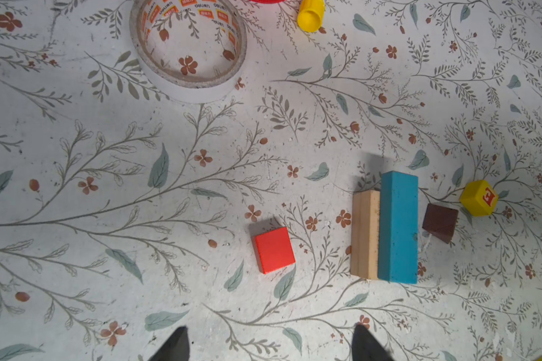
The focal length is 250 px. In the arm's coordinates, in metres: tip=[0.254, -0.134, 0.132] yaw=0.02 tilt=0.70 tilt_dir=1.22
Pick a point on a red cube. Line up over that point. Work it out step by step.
Red cube: at (273, 246)
Where the gripper would land: (224, 289)
Gap right in the picture: about 0.038 m
Gap up in the picture: about 0.033 m
Picture right, in the arm's axes = (cos(yaw), sin(yaw)) = (cos(0.02), sin(0.02)) = (1.000, 0.020)
Picture up, in the arm's axes = (-sin(yaw), cos(yaw)) = (-0.020, 1.000)
Move = gap right * picture right + gap up * picture up = 0.038 * (1.000, 0.020) + 0.033 * (-0.020, 1.000) = (0.037, 0.034) m
New position = tip + move = (0.254, -0.134) + (0.037, 0.034) = (0.291, -0.100) m
Distance to move = sqrt(0.037^2 + 0.034^2) = 0.050 m
Lined up to begin with (within 0.02 m)? 0.050 >= 0.02, so no
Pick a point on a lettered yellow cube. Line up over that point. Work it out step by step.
Lettered yellow cube: at (478, 198)
Where the gripper would land: (224, 289)
Gap right in the picture: about 0.281 m
Gap up in the picture: about 0.080 m
Picture right, in the arm's axes = (cos(yaw), sin(yaw)) = (cos(0.02), sin(0.02)) = (1.000, 0.020)
Picture up, in the arm's axes = (-sin(yaw), cos(yaw)) = (-0.020, 1.000)
Move = gap right * picture right + gap up * picture up = 0.281 * (1.000, 0.020) + 0.080 * (-0.020, 1.000) = (0.279, 0.086) m
New position = tip + move = (0.254, -0.134) + (0.279, 0.086) = (0.533, -0.048) m
Distance to move = sqrt(0.279^2 + 0.086^2) = 0.292 m
Lined up to begin with (within 0.02 m)? 0.292 >= 0.02, so no
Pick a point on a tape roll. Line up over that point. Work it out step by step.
Tape roll: at (189, 36)
Where the gripper would land: (224, 289)
Gap right in the picture: about -0.039 m
Gap up in the picture: about 0.209 m
Picture right, in the arm's axes = (cos(yaw), sin(yaw)) = (cos(0.02), sin(0.02)) = (1.000, 0.020)
Picture up, in the arm's axes = (-sin(yaw), cos(yaw)) = (-0.020, 1.000)
Move = gap right * picture right + gap up * picture up = -0.039 * (1.000, 0.020) + 0.209 * (-0.020, 1.000) = (-0.043, 0.208) m
New position = tip + move = (0.254, -0.134) + (-0.043, 0.208) = (0.211, 0.074) m
Distance to move = sqrt((-0.043)^2 + 0.208^2) = 0.212 m
Lined up to begin with (within 0.02 m)? 0.212 >= 0.02, so no
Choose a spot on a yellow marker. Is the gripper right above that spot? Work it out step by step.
Yellow marker: at (310, 16)
Where the gripper would land: (224, 289)
Gap right in the picture: about 0.075 m
Gap up in the picture: about 0.244 m
Picture right, in the arm's axes = (cos(yaw), sin(yaw)) = (cos(0.02), sin(0.02)) = (1.000, 0.020)
Picture up, in the arm's axes = (-sin(yaw), cos(yaw)) = (-0.020, 1.000)
Move = gap right * picture right + gap up * picture up = 0.075 * (1.000, 0.020) + 0.244 * (-0.020, 1.000) = (0.070, 0.245) m
New position = tip + move = (0.254, -0.134) + (0.070, 0.245) = (0.324, 0.111) m
Distance to move = sqrt(0.070^2 + 0.245^2) = 0.255 m
Lined up (within 0.02 m)? 0.255 >= 0.02, so no
